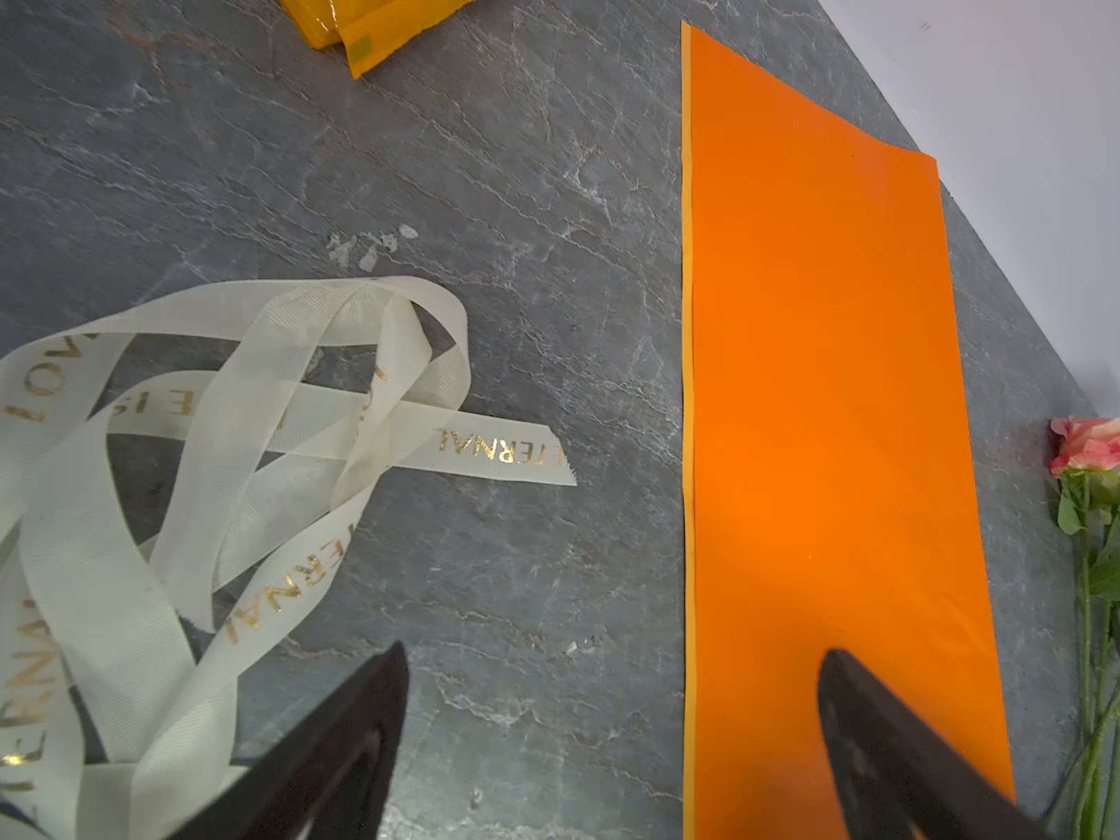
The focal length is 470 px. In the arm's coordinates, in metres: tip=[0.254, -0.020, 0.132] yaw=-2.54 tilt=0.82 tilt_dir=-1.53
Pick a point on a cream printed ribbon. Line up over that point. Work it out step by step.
Cream printed ribbon: pixel (87, 519)
Going straight down, the gripper lands at: (448, 599)
Gap right in the image: about -0.109 m
Gap up in the image: about 0.031 m
Image right, in the arm's axes = (cos(yaw), sin(yaw)) = (cos(-2.54), sin(-2.54)) = (-0.824, -0.566)
Image up, in the arm's axes = (-sin(yaw), cos(yaw)) = (0.566, -0.824)
Move = gap right * image right + gap up * image up = -0.109 * (-0.824, -0.566) + 0.031 * (0.566, -0.824) = (0.107, 0.036) m
Goal = tip + move = (0.254, -0.020) + (0.107, 0.036) = (0.361, 0.016) m
Distance to move = sqrt(0.107^2 + 0.036^2) = 0.113 m
Already lined up (within 0.02 m)? 0.113 >= 0.02, so no
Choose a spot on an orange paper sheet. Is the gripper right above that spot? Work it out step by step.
Orange paper sheet: pixel (828, 436)
Going straight down, the gripper lands at: (448, 599)
Gap right in the image: about 0.249 m
Gap up in the image: about 0.082 m
Image right, in the arm's axes = (cos(yaw), sin(yaw)) = (cos(-2.54), sin(-2.54)) = (-0.824, -0.566)
Image up, in the arm's axes = (-sin(yaw), cos(yaw)) = (0.566, -0.824)
Move = gap right * image right + gap up * image up = 0.249 * (-0.824, -0.566) + 0.082 * (0.566, -0.824) = (-0.159, -0.209) m
Goal = tip + move = (0.254, -0.020) + (-0.159, -0.209) = (0.095, -0.229) m
Distance to move = sqrt((-0.159)^2 + (-0.209)^2) = 0.263 m
Lined up (within 0.02 m)? 0.263 >= 0.02, so no
